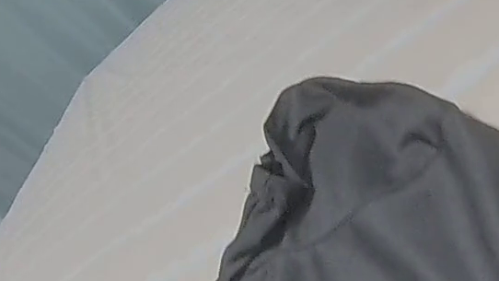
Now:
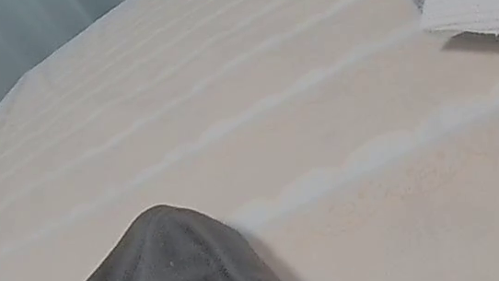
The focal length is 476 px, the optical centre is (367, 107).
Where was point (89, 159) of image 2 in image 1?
[212, 100]
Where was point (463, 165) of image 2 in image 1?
[438, 33]
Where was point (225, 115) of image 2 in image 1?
[309, 46]
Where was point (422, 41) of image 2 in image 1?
out of view
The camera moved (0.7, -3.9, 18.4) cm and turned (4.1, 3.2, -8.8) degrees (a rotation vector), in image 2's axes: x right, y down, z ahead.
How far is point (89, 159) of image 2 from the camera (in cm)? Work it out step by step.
Same point in image 1: (212, 100)
Lens distortion: too large to triangulate
Depth by eye ≈ 32.7 cm
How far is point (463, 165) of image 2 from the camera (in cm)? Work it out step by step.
Same point in image 1: (438, 33)
Lens distortion: small
Without the rotation = (438, 33) rotated by (-4.1, -3.2, 8.8) degrees = (418, 77)
Parallax in y = 77 - 165 = -88 px
Pixels from centre = 77 - 107 = -30 px
Depth = (focal length × move down - pixels from centre × move ahead) / parallax = (476 × (-3.9) - (-30) × 18.4) / (-88) = (-1856.4 - (-552)) / (-88) = -1304.4 / (-88) = 14.8 cm
